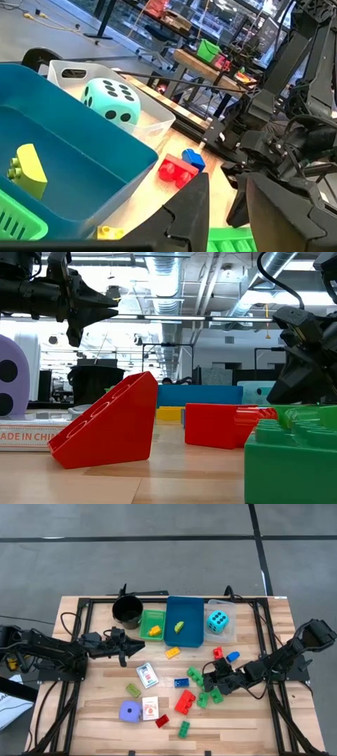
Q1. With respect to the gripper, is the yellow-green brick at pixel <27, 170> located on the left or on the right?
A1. Left

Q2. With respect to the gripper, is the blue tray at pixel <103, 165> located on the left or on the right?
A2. Left

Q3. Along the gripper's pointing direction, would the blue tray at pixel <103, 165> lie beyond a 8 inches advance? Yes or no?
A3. Yes

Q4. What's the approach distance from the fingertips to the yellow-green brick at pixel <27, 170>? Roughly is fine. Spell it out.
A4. Six inches

